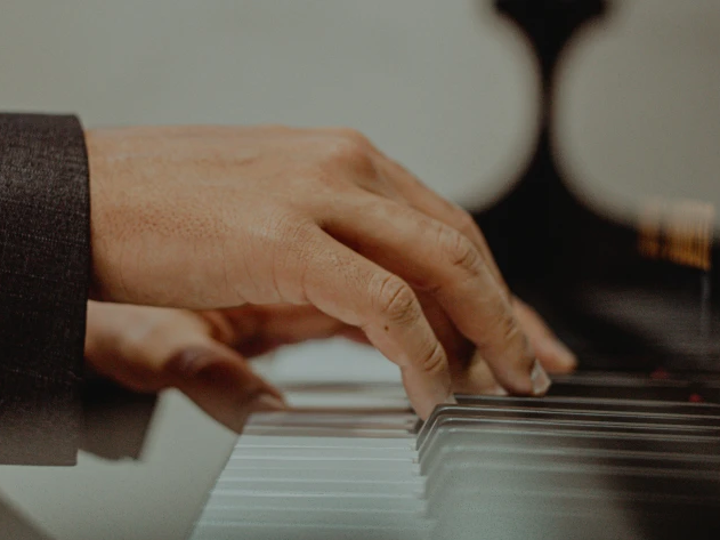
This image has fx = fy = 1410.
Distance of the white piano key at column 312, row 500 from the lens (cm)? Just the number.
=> 32.9
